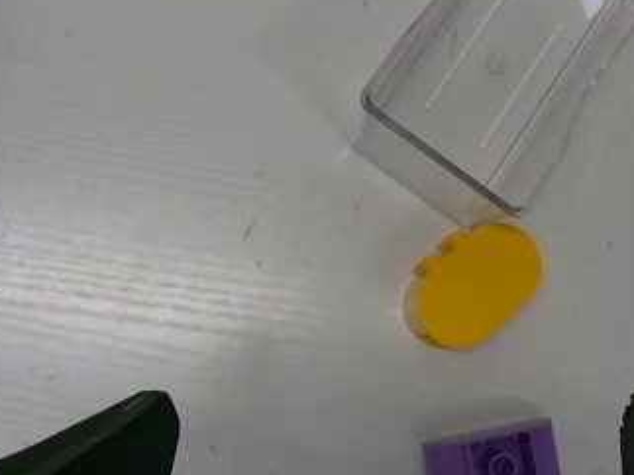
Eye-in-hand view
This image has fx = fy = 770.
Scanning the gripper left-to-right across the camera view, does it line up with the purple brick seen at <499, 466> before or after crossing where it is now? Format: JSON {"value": "after"}
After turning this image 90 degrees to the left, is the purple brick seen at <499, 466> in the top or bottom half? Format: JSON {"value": "top"}
